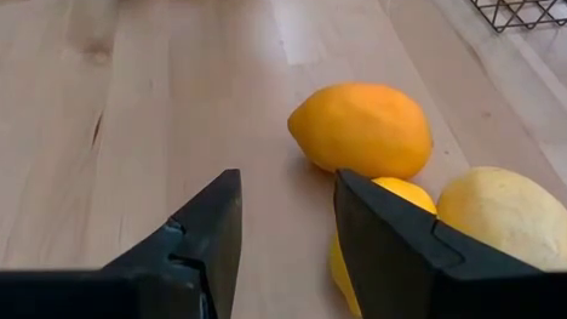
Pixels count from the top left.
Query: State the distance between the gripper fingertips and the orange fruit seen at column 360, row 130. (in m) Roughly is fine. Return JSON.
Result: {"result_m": 0.11}
